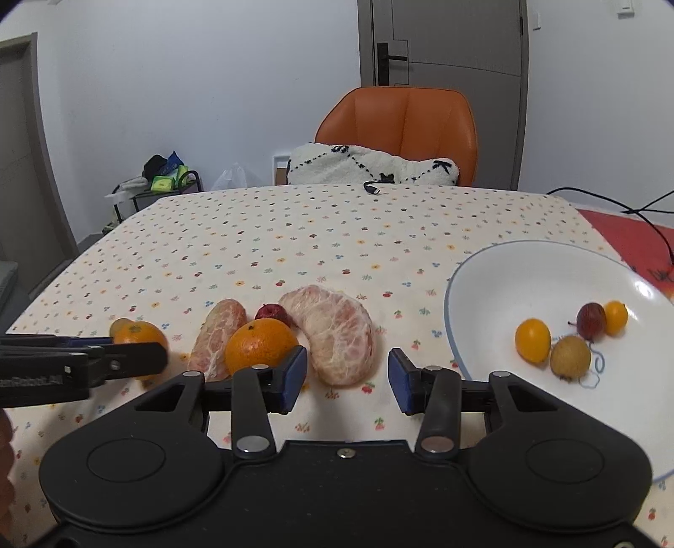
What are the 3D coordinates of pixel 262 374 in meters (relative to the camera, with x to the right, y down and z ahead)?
(-0.027, 0.030, 0.094)

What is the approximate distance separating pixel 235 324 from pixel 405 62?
1576 millimetres

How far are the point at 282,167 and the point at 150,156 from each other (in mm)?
955

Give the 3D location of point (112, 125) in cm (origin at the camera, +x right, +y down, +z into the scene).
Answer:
(-159.9, -104.5, 151.5)

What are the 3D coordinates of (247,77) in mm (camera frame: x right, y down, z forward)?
(-529, -1068, 1371)

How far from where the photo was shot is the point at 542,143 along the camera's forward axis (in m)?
1.189

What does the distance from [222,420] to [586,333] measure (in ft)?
0.771

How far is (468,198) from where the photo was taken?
0.409m

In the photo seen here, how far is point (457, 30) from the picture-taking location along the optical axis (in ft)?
3.690

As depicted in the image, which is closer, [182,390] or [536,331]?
[182,390]

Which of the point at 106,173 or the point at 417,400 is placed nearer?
the point at 417,400

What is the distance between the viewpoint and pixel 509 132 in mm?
1389

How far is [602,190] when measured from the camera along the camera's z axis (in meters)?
0.791

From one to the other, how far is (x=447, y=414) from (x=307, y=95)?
168.1cm

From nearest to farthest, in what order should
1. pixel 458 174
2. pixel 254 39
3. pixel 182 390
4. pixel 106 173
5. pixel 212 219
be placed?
pixel 182 390 < pixel 212 219 < pixel 458 174 < pixel 254 39 < pixel 106 173

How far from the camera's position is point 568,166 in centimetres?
99.5

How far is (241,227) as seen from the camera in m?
0.356

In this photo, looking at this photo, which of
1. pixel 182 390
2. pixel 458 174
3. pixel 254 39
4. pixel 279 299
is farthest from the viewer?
pixel 254 39

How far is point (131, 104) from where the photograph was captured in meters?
1.441

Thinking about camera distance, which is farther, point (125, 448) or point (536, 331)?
point (536, 331)

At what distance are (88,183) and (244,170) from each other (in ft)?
5.118

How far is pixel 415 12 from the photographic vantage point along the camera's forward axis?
1.100m

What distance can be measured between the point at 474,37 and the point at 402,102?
0.902 m
